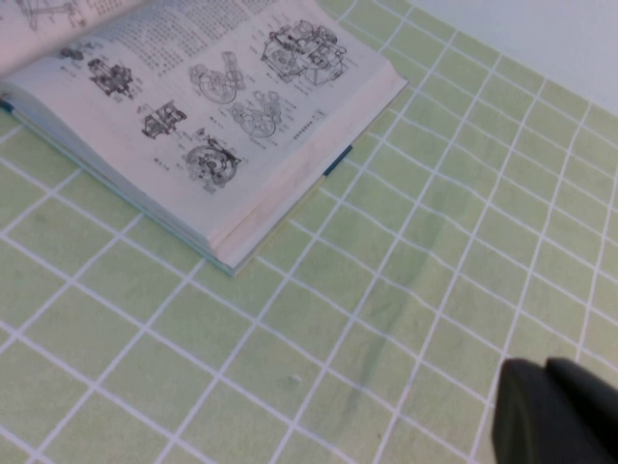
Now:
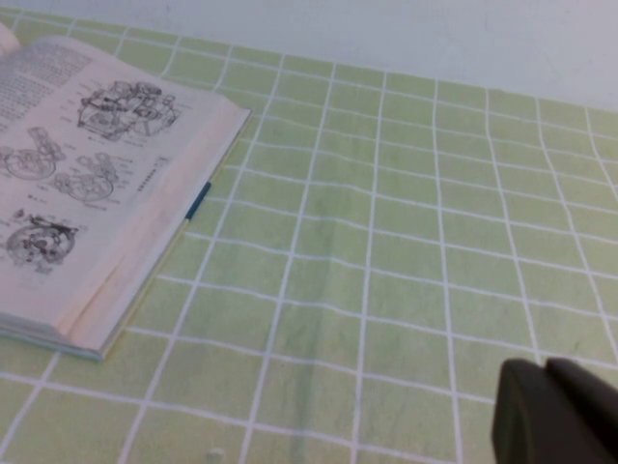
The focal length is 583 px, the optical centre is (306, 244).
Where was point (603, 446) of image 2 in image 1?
on the gripper
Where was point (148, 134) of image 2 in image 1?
[314, 84]
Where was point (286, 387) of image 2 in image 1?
[360, 348]
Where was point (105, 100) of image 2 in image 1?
[289, 37]
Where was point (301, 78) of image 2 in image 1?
[464, 60]
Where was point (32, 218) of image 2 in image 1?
[209, 139]
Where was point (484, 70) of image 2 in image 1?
out of view
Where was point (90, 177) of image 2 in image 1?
[260, 113]
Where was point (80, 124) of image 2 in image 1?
[263, 57]
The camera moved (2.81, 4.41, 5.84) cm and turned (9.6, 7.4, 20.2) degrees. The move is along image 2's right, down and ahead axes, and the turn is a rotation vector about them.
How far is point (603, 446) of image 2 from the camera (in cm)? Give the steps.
Same point in image 1: it moves with the camera, so can't triangulate
Depth by eye ≈ 8.6 cm
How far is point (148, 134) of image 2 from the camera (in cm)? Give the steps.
Same point in image 1: (314, 84)
Lens distortion: small
With the camera's turn undone = (314, 84) rotated by (-9.6, -7.4, -20.2) degrees = (203, 202)
Disparity in y = 202 − 134 = 68 px
Pixels from centre = 202 − 244 = -42 px
Depth = (focal length × move down − pixels from centre × move ahead) / disparity = (583 × 4.41 − (-42) × 5.84) / 68 = (2571.03 − (-245.28)) / 68 = 2816.31 / 68 = 41.4 cm
